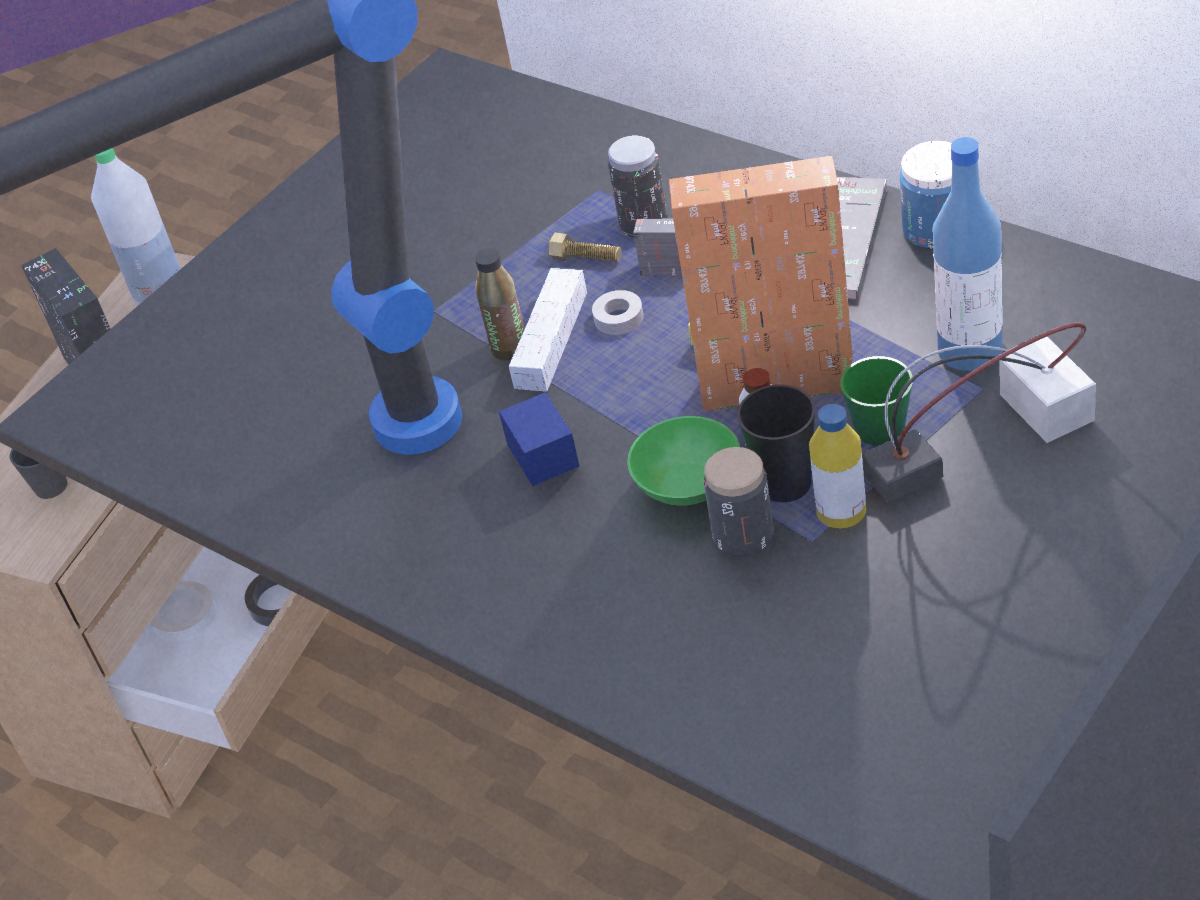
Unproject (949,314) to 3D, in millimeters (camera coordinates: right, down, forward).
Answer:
(403, -156, 2323)

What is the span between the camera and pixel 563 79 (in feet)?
10.323

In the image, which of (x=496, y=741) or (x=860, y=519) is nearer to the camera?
(x=860, y=519)

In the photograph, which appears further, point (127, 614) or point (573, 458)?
point (127, 614)

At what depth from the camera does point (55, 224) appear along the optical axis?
4455mm

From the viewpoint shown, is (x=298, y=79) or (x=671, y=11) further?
(x=298, y=79)

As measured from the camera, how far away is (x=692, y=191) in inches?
86.19

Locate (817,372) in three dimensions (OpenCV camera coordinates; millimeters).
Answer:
(254, -90, 2352)

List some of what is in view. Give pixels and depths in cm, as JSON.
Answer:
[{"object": "bolt", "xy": [580, 249], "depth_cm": 260.5}]

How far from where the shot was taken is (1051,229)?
8.954ft

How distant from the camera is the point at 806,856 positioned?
3030mm

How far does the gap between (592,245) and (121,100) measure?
72.1cm

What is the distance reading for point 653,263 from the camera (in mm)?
2562

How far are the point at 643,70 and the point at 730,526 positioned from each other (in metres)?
1.060

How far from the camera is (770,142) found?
2954mm

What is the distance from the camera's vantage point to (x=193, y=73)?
206.7 centimetres

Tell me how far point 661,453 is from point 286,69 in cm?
61.3

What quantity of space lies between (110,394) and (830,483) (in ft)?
3.169
